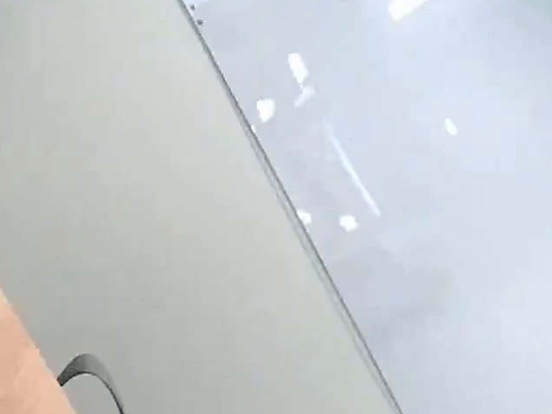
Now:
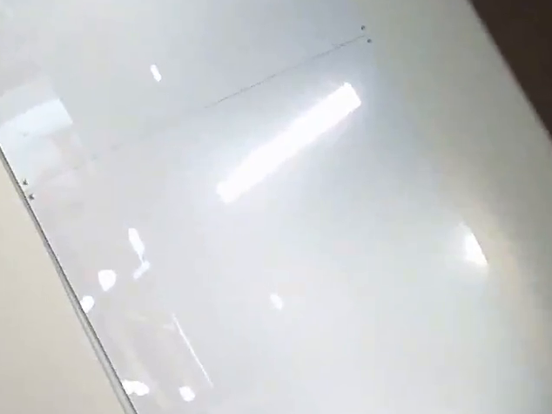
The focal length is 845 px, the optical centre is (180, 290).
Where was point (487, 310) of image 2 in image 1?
out of view
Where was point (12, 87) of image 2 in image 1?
out of view
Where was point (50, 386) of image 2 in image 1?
[222, 217]
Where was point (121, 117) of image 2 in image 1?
out of view
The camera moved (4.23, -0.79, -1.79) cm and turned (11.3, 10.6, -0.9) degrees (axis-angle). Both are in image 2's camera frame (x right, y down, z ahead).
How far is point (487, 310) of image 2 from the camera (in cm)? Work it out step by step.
In image 1: out of view, so can't triangulate
Depth by eye: about 264.8 cm
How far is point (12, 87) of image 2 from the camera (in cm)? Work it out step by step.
In image 1: out of view, so can't triangulate
Depth by eye: about 236.2 cm
